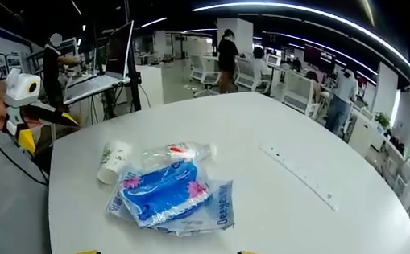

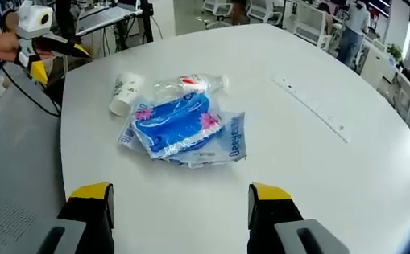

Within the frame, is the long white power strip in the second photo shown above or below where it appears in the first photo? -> Above
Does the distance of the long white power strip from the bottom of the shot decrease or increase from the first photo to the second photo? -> Increase
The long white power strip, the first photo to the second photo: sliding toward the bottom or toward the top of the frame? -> Toward the top
